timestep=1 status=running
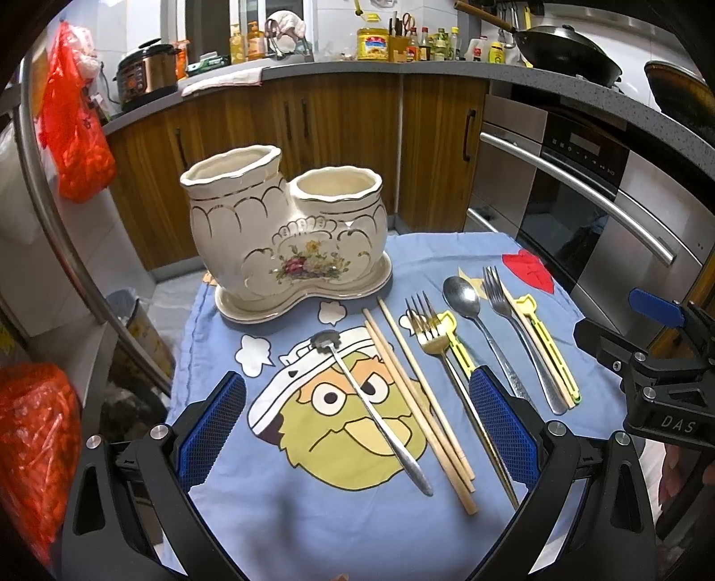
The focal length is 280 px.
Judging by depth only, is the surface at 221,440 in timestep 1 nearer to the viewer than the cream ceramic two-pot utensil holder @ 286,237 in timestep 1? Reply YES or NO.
YES
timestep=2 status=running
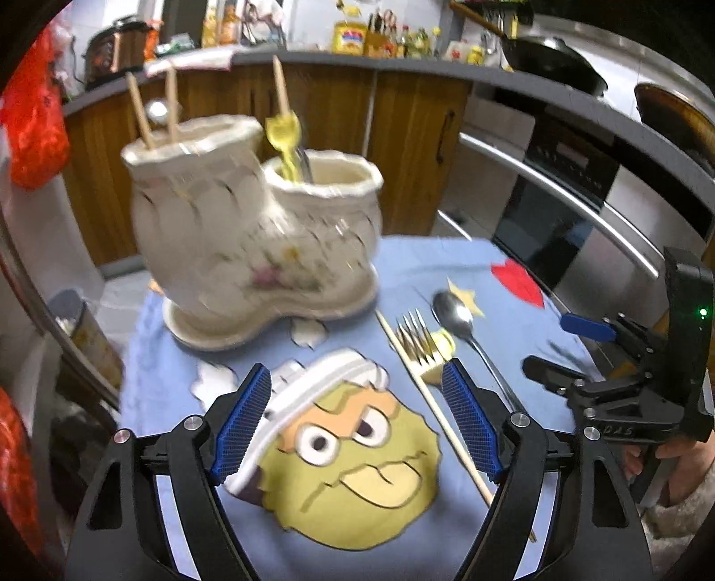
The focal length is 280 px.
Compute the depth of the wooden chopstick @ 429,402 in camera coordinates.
about 19cm
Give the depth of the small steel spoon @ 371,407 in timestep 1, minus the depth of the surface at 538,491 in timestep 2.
16cm
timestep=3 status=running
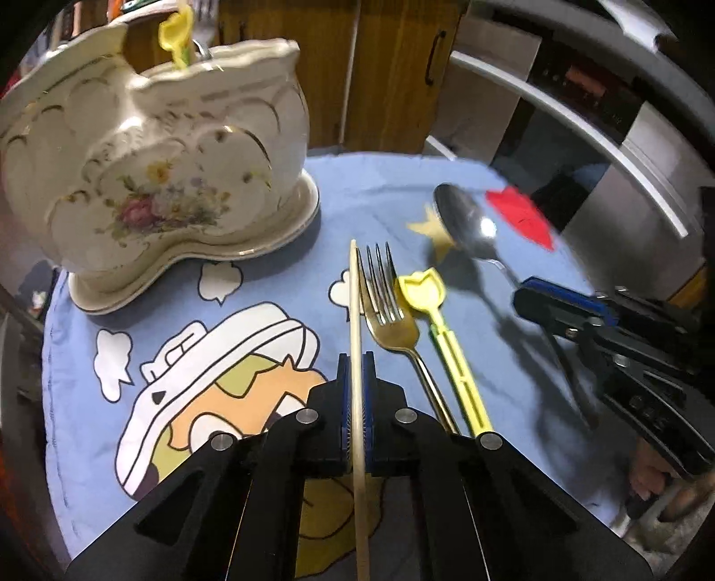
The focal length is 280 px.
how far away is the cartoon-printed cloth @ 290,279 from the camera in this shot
about 16cm
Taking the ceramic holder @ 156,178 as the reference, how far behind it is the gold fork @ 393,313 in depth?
about 7cm
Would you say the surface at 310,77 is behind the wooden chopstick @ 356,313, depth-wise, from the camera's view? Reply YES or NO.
YES
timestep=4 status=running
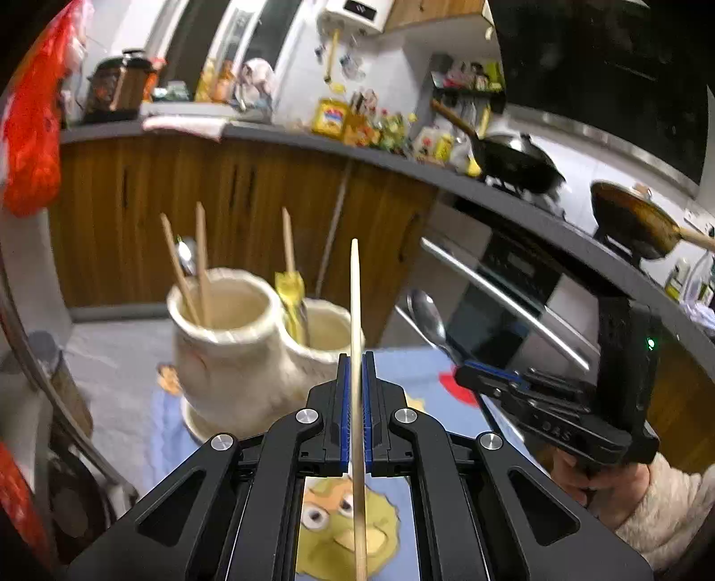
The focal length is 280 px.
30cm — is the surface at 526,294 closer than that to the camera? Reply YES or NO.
NO
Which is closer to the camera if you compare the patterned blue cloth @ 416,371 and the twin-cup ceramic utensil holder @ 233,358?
the twin-cup ceramic utensil holder
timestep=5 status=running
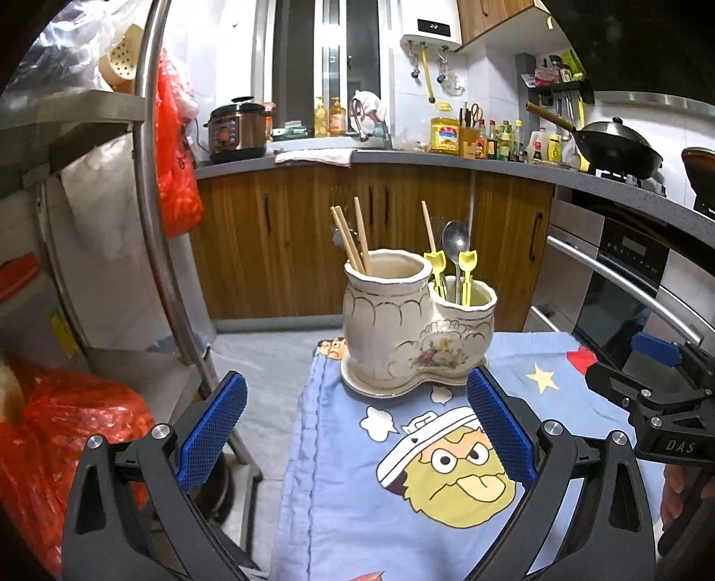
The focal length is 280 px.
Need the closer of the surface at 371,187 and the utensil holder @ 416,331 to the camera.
the utensil holder @ 416,331
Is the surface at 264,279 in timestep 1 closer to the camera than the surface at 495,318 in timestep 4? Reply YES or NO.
YES
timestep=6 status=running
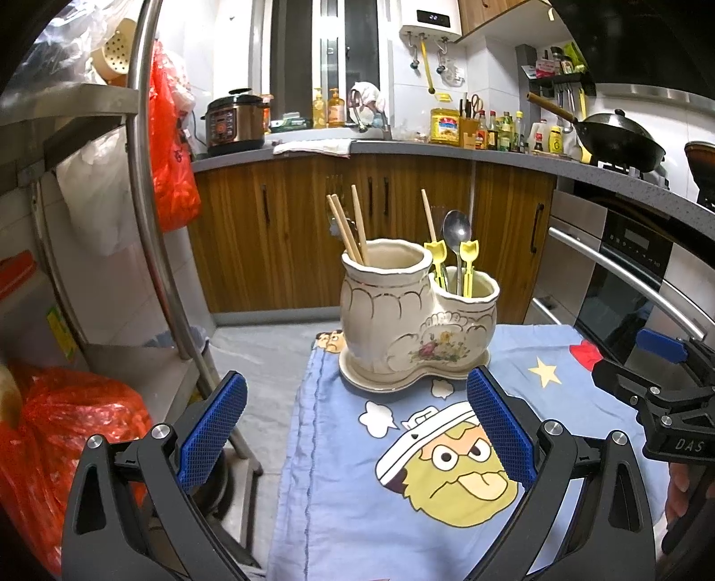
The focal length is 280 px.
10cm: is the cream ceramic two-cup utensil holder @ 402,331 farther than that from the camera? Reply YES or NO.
YES
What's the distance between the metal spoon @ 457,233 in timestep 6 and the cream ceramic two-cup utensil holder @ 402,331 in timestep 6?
about 15cm
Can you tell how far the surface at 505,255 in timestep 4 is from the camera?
about 53cm
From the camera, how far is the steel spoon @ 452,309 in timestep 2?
about 25cm
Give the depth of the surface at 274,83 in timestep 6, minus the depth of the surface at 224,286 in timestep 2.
112cm
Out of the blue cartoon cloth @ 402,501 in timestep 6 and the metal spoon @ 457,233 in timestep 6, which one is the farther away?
the metal spoon
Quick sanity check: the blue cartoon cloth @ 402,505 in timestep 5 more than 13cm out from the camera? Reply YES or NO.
YES
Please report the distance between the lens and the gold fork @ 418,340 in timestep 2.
about 23cm
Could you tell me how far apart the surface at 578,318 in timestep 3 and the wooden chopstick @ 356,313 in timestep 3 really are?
about 11cm
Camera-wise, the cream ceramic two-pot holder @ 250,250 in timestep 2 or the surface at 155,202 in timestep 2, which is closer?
the surface at 155,202 in timestep 2
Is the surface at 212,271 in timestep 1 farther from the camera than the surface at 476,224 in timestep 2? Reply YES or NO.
NO
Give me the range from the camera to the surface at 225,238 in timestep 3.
about 13cm
